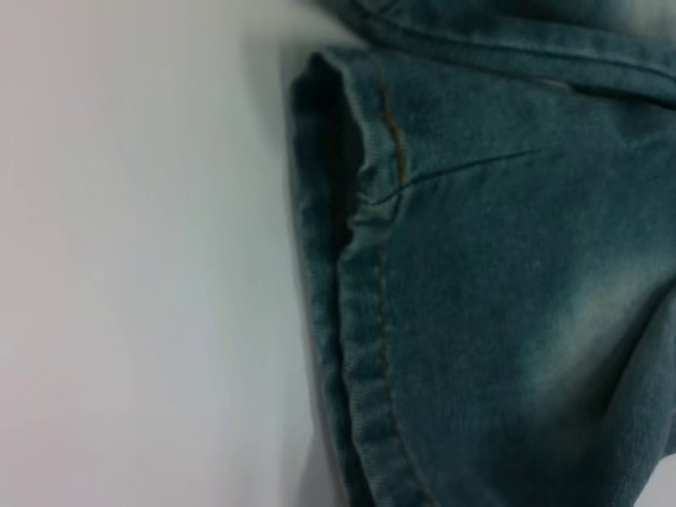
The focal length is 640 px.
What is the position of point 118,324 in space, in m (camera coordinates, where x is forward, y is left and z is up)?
(0.142, 0.047, -0.015)

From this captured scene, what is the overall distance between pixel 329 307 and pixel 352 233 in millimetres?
21

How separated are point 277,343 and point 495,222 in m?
0.089

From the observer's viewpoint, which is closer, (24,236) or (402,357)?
(24,236)

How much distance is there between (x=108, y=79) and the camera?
5.54 inches

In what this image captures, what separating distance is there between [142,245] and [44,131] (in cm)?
3.1

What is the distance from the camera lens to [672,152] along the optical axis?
0.262m

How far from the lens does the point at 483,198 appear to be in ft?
0.670

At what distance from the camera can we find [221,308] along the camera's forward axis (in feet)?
0.515

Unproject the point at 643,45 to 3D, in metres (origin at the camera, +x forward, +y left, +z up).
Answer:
(0.240, -0.116, 0.078)

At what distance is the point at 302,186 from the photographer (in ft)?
0.546

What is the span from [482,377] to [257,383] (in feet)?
0.267

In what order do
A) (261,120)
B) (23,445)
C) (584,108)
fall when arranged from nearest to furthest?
(23,445), (261,120), (584,108)

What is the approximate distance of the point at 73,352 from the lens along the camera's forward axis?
0.447 ft

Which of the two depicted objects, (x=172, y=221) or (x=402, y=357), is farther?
(x=402, y=357)

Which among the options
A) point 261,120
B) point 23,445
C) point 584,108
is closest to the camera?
point 23,445

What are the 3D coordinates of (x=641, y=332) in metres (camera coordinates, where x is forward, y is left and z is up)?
(0.275, -0.131, -0.032)

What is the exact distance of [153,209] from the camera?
14.7 centimetres

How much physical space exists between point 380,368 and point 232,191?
0.064 m

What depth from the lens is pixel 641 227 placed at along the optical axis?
0.272 m

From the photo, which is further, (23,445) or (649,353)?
(649,353)

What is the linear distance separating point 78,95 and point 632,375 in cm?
23.2

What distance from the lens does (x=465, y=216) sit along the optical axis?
20.1cm
